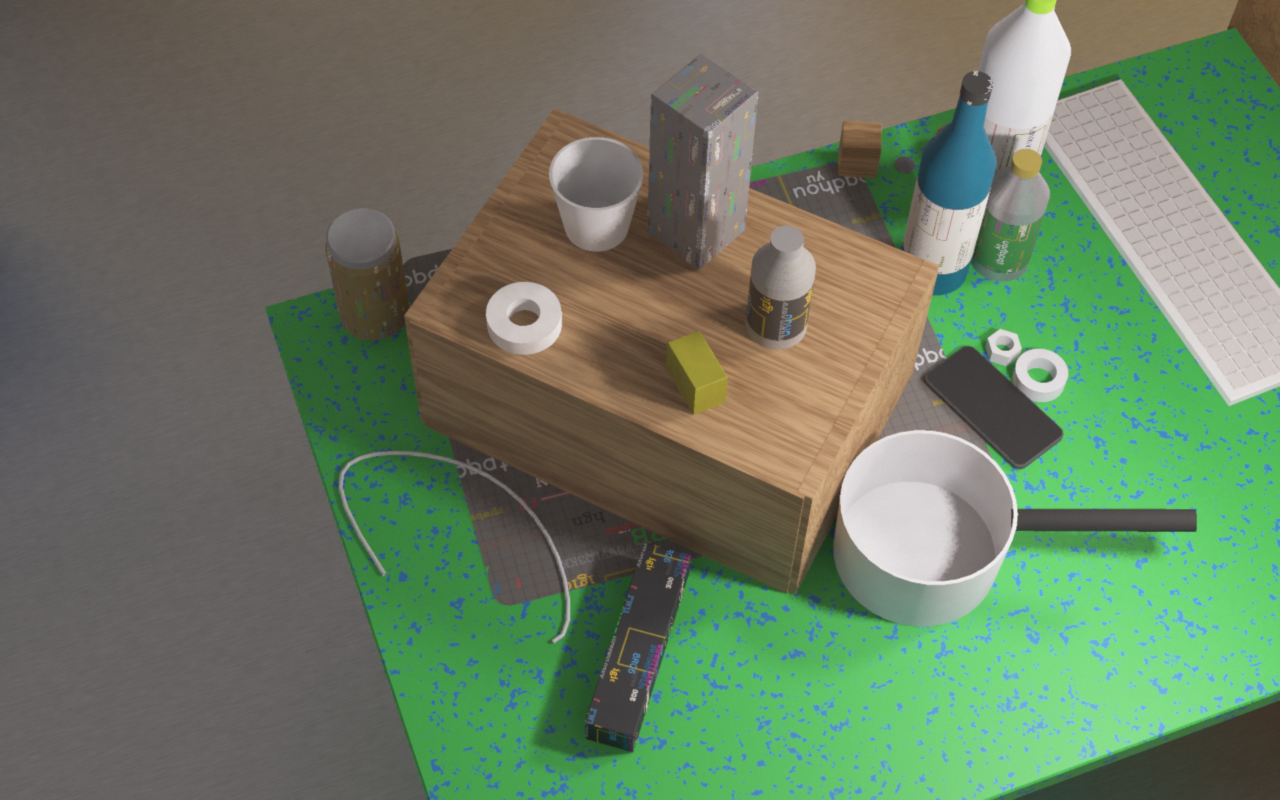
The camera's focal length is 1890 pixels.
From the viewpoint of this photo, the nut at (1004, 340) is 7 feet away.
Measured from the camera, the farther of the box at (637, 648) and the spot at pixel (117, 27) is the spot at pixel (117, 27).
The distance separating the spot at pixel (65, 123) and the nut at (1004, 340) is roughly 6 feet.
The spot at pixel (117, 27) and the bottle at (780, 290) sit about 6 feet from each other.
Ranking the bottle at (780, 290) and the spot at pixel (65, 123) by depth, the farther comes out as the spot at pixel (65, 123).
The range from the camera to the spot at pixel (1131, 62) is 7 feet.
